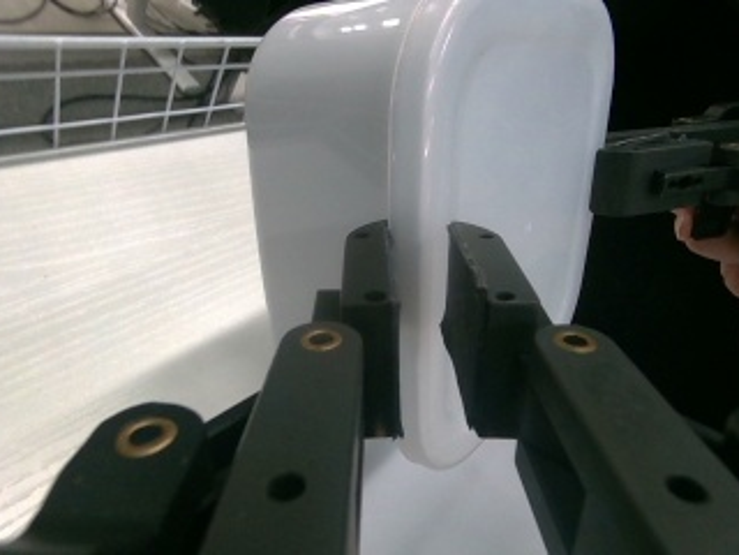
[request] Tell me the distance from the camera to the surface at (382, 91). Answer in cm. Roughly is fine. Don't use digits.
[reply] twelve centimetres
[request] what depth is the surface at (414, 45) at
Answer in cm. Roughly is fine. Don't use digits.
[reply] eleven centimetres
[request] Does the surface at (527, 359) sit beyond the 4.6 centimetres mark from the camera? Return a boolean.
[reply] true
[request] Tell me the distance from the camera to the surface at (573, 348). Answer in cm. Roughly is fine. Don't use digits.
[reply] seven centimetres
[request] What's the camera depth reading for the surface at (587, 79), in cm? Roughly is fine. Don't use digits.
[reply] eighteen centimetres
[request] Does the surface at (426, 334) appear closer to the camera than the surface at (675, 167) in this picture? Return a boolean.
[reply] true
